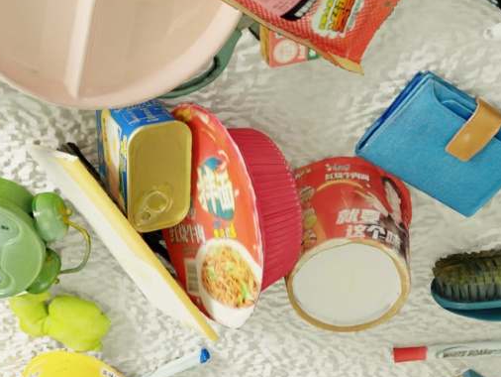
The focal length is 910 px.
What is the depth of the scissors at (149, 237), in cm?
87.4
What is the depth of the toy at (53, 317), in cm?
94.0
